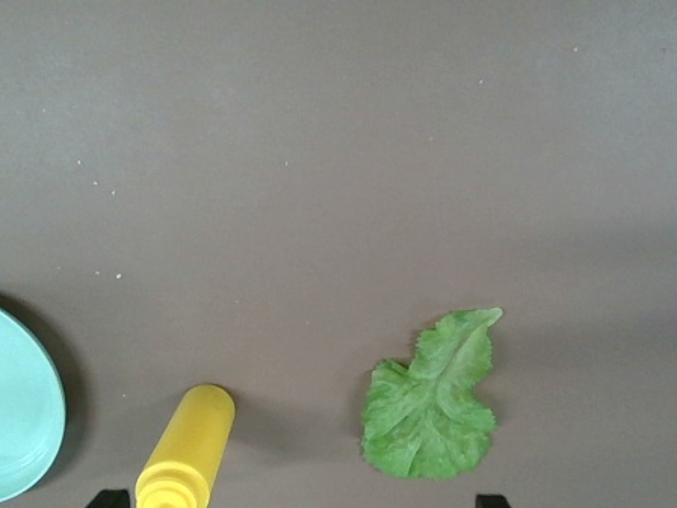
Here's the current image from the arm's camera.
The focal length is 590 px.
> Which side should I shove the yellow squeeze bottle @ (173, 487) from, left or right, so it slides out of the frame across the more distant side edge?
Left.
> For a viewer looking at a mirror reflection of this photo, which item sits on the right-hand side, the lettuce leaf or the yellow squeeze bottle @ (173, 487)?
The yellow squeeze bottle.
